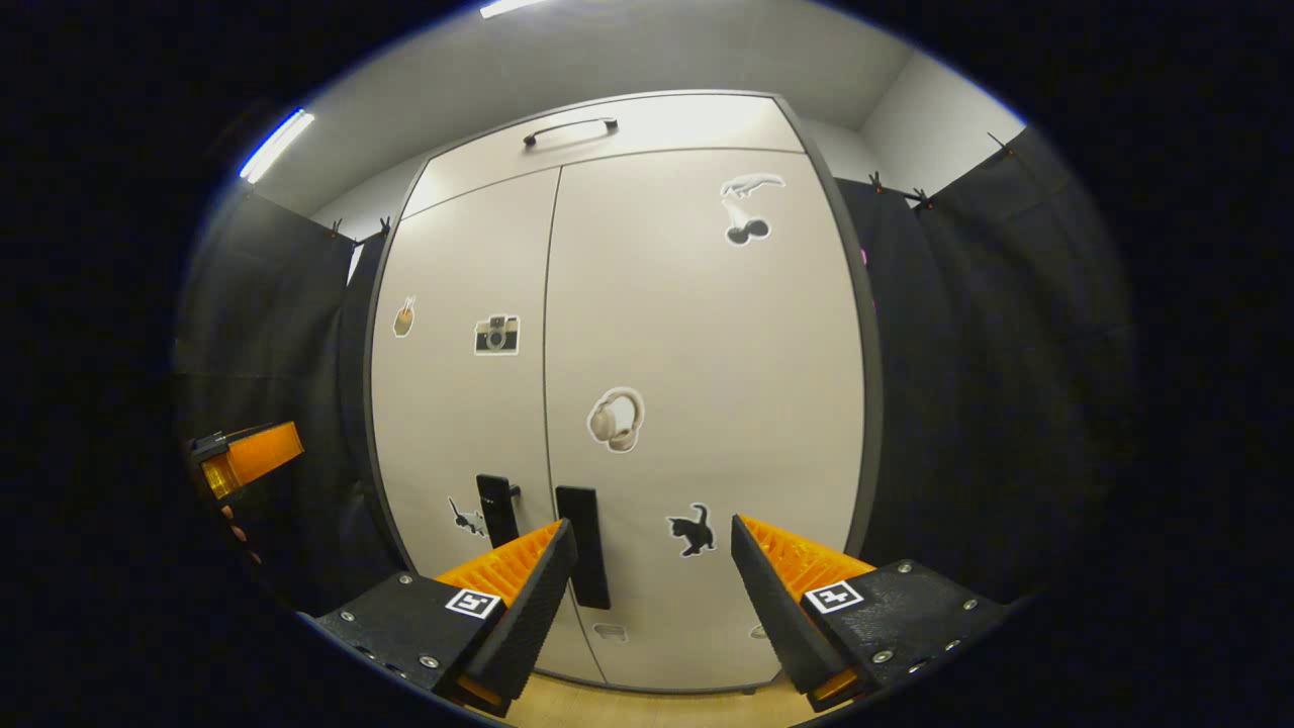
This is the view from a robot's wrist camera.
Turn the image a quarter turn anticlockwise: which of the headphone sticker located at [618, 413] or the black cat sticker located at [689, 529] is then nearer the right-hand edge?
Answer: the black cat sticker
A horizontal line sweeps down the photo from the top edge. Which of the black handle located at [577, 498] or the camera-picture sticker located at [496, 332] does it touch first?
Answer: the camera-picture sticker
